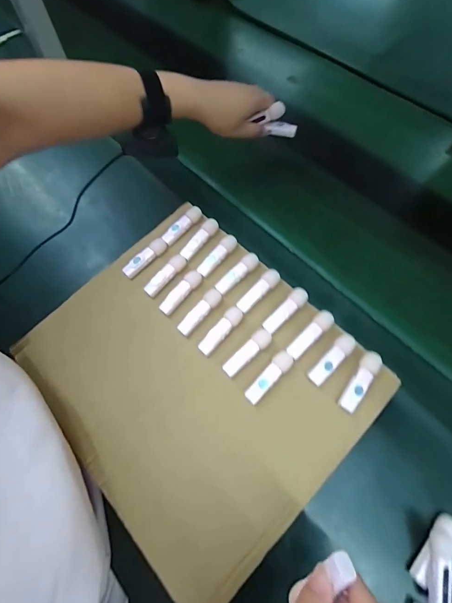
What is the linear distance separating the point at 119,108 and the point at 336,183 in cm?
36.8

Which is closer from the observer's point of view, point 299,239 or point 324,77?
point 299,239

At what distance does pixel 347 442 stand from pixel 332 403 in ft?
0.122

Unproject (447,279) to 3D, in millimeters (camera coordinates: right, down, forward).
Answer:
(306, -33, 484)

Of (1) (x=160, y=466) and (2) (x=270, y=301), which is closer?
(1) (x=160, y=466)

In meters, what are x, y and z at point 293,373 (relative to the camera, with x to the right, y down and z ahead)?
(0.072, 0.077, 0.382)

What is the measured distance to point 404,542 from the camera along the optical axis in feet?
1.224

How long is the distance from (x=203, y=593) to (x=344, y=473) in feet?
0.598

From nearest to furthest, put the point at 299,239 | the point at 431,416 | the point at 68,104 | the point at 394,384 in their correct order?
the point at 68,104 < the point at 394,384 < the point at 431,416 < the point at 299,239

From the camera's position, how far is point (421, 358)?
441 millimetres

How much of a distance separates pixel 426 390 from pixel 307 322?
16.9cm

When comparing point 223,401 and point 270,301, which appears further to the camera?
point 270,301

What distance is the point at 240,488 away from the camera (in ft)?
1.154

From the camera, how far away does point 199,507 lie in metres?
0.347

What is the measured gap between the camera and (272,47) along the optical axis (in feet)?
2.224

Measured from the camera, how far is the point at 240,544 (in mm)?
335

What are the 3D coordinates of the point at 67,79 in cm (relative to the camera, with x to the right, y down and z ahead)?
(-15.7, -22.0, 31.0)

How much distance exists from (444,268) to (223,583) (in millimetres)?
462

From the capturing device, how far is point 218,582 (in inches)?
12.76

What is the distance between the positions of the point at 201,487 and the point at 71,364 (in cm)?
20.0

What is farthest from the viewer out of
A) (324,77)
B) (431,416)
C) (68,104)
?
(324,77)

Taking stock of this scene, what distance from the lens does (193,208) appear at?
45.1 centimetres

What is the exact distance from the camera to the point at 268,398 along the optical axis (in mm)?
376
